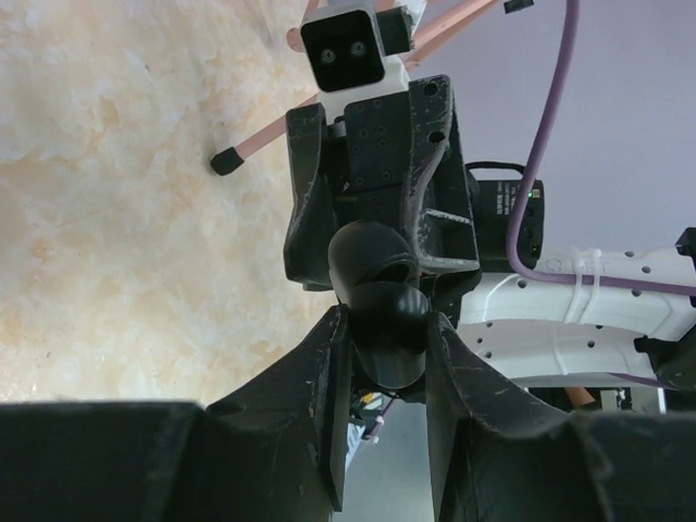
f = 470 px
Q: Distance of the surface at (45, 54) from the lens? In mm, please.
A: I'd estimate 313mm.
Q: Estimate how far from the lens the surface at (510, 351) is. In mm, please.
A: Around 463mm.
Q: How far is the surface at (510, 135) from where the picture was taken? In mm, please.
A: 701mm, roughly.
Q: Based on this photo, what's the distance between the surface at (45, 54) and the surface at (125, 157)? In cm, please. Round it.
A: 8cm
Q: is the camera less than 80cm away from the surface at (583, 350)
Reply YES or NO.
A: YES.
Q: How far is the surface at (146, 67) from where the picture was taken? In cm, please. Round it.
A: Maybe 38cm.
